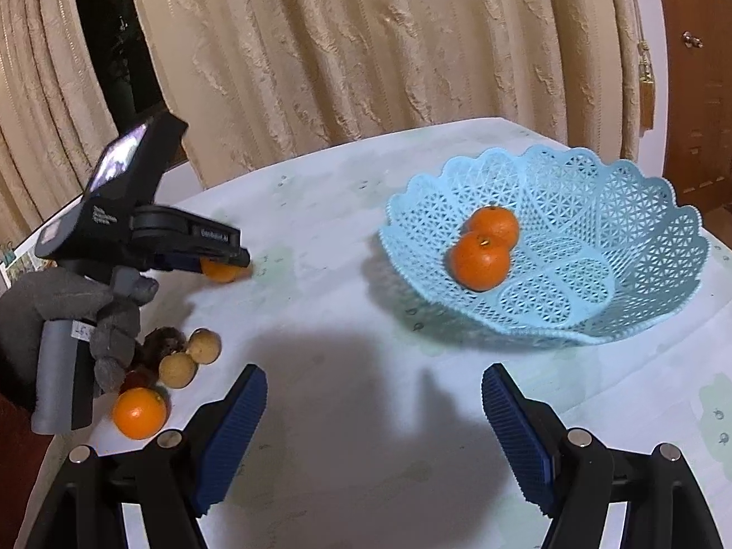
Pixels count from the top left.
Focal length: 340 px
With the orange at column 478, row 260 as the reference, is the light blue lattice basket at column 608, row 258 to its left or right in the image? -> right
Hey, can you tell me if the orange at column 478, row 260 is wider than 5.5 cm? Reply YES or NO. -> NO.
